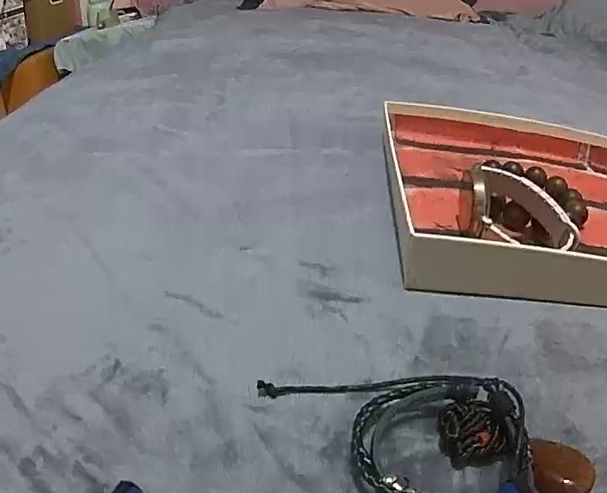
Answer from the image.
Along the viewing direction, how far away is the surface at 394,370, in cm?
20.2

Is it the case that the surface at 281,241 is closer to the camera than the surface at 258,188?
Yep

Find the real distance, not the image one, between the surface at 183,287 and the surface at 394,370. In cm, please.
12.0

How far does the surface at 575,52 lie from the point of view of this shot, in cm?
110.8

Say whether the surface at 183,287 is located less than 12 cm from the camera that shot this.
Nope

What's the depth of the surface at 281,89 in this frame, in cm?
57.0

I'd like the distance from the camera to the surface at 405,455. In cm, please.
16.5

